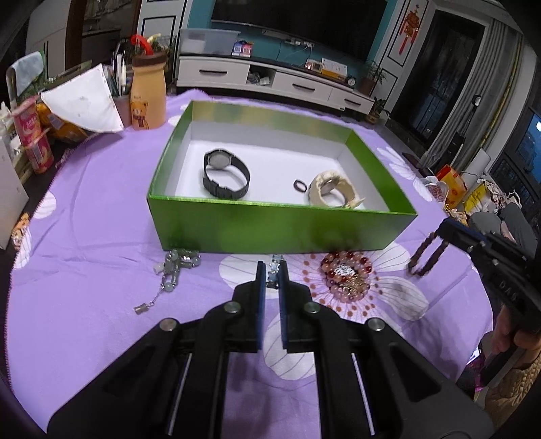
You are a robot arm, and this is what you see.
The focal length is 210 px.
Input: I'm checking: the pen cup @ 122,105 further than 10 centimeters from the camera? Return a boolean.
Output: True
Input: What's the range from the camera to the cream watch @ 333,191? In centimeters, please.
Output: 30.5
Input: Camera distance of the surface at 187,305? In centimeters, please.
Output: 15.4
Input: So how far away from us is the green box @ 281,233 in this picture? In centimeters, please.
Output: 18.2
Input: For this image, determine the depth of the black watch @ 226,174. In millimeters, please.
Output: 272
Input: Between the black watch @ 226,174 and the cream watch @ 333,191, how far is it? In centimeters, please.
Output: 16.0
